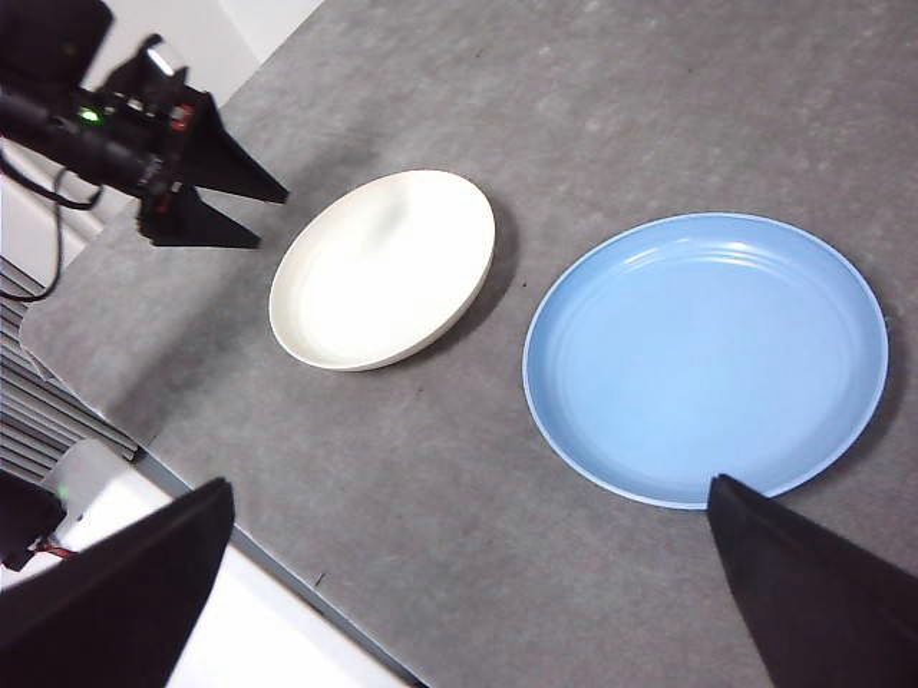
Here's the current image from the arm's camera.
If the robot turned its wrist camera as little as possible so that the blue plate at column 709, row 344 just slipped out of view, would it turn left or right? left
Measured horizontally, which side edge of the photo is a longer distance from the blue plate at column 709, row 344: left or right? left
